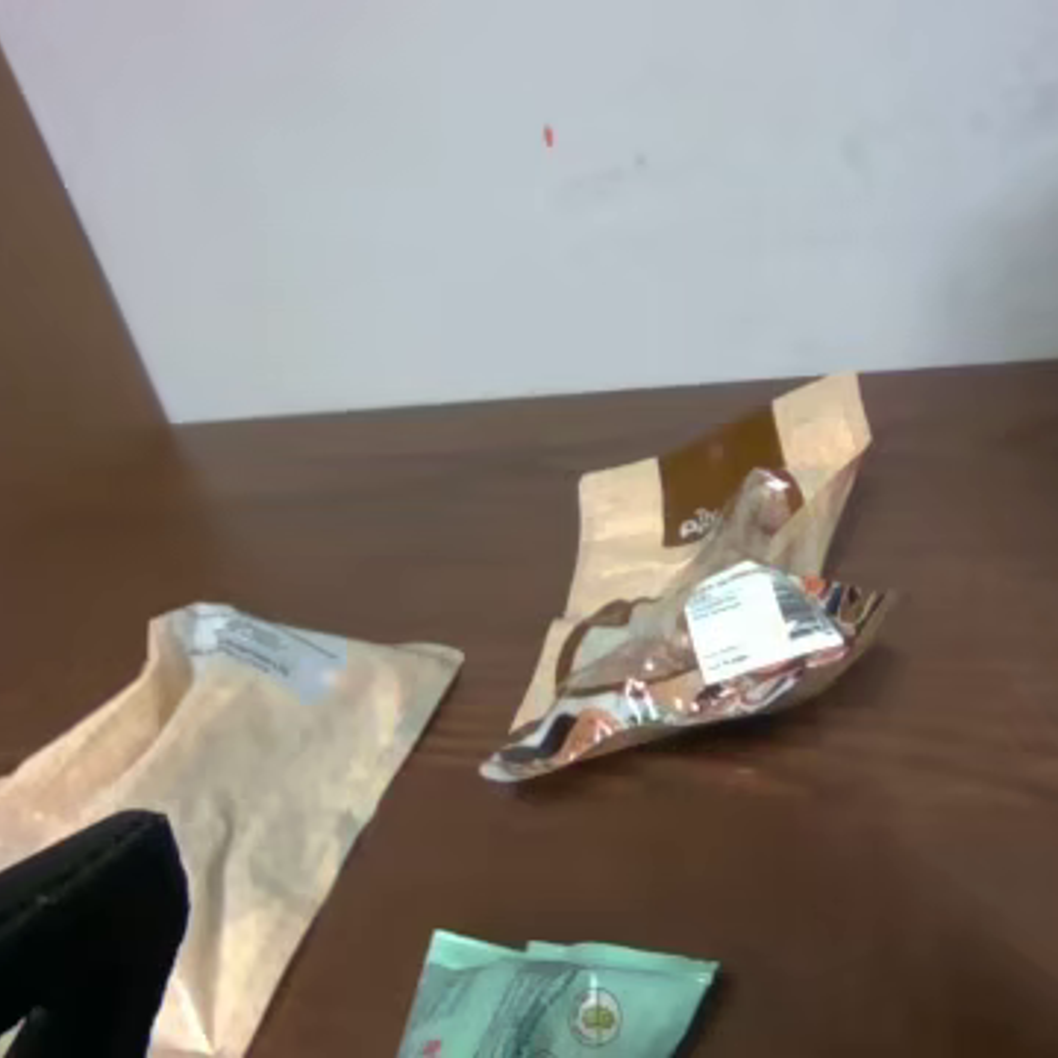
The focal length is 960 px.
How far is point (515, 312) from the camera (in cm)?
64.2
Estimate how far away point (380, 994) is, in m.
0.286
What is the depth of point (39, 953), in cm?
7.3
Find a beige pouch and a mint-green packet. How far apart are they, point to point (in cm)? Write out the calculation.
Beige pouch: at (254, 739), depth ≈ 34.8 cm
Mint-green packet: at (553, 1000), depth ≈ 23.2 cm
Difference across the image ≈ 12.6 cm
Depth difference = 34.8 − 23.2 = 11.6 cm
Distance = √(difference across the image² + depth difference²) = √(12.6² + 11.6²) = 17.1 cm
